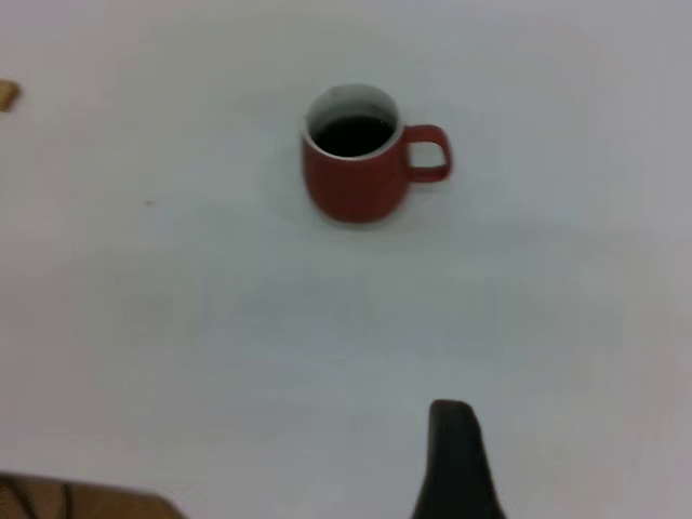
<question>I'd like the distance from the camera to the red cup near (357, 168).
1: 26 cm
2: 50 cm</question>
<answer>2</answer>
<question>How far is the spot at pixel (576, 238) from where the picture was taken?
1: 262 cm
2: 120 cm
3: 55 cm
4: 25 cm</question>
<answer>3</answer>
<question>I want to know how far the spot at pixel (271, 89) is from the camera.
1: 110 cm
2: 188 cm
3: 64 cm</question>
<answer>3</answer>
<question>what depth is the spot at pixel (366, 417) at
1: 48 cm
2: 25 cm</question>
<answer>1</answer>
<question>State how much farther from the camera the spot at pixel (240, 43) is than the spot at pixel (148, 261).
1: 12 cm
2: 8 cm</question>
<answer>1</answer>
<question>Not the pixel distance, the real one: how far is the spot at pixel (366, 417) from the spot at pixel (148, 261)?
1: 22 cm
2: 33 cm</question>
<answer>1</answer>
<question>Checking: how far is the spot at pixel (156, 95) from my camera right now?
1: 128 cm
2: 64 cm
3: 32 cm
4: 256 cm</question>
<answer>2</answer>
